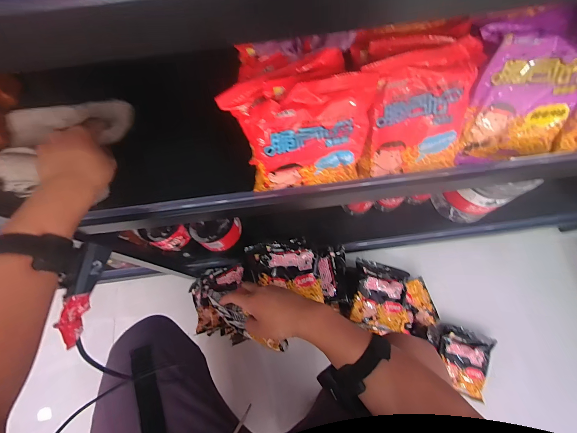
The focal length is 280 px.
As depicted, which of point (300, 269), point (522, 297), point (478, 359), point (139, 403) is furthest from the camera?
point (522, 297)

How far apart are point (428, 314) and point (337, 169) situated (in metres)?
0.684

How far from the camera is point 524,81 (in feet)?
1.085

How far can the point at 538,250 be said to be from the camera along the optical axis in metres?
0.939

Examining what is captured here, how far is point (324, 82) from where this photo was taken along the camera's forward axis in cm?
26.9

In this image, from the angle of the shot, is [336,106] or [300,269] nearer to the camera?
[336,106]

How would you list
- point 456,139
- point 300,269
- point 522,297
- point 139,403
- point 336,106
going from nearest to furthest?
point 336,106
point 456,139
point 139,403
point 300,269
point 522,297

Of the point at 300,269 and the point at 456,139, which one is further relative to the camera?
the point at 300,269

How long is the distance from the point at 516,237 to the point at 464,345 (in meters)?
0.429

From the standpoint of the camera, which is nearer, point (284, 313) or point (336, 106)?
point (336, 106)

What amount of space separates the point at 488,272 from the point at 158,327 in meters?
1.084

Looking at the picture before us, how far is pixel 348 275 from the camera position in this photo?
2.336 ft

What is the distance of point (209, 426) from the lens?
45.5cm

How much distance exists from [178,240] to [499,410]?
1277mm

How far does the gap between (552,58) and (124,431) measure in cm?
75.6

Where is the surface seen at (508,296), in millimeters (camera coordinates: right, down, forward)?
(795, 287, 1015)

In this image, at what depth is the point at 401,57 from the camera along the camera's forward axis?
289 millimetres

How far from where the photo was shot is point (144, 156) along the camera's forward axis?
0.461 meters

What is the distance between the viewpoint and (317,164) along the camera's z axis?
0.333 meters

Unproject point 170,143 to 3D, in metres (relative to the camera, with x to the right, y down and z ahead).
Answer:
(-0.200, -0.123, 0.477)

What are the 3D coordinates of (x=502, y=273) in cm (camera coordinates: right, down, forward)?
(76.0, 20.2, 99.9)

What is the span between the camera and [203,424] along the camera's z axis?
45.4 cm

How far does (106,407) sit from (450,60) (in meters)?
0.685
